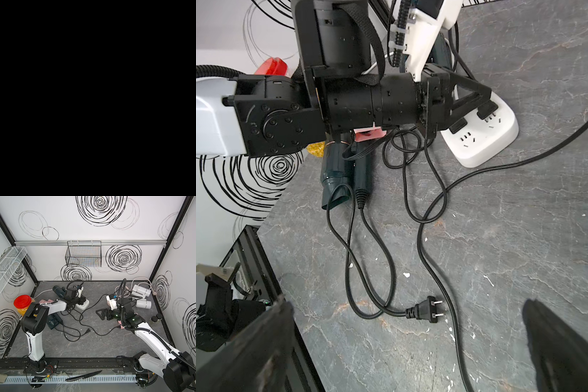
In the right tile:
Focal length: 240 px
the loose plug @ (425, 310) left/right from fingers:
0.019 metres right
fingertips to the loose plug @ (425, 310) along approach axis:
0.132 metres
